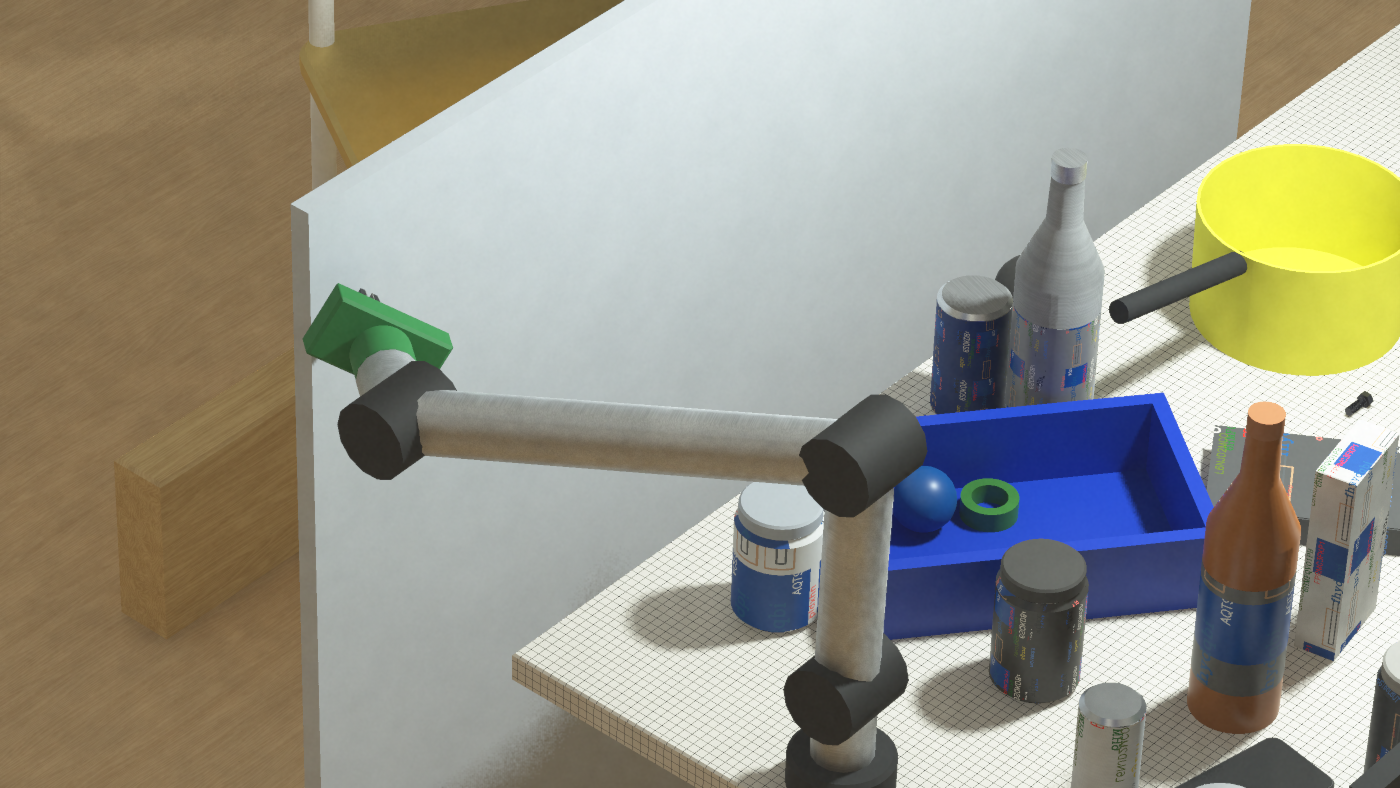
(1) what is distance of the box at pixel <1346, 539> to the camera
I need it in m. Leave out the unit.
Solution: 4.30
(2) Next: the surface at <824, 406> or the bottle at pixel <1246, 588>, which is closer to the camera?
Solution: bottle at pixel <1246, 588>
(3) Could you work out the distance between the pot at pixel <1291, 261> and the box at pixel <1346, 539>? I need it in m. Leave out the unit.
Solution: 0.58
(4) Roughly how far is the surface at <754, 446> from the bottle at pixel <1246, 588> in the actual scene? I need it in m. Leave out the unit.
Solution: 0.45
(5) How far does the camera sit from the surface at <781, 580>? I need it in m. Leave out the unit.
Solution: 4.35
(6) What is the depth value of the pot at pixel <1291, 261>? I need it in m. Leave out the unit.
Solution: 4.82
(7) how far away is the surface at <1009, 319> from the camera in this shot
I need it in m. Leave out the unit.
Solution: 4.57
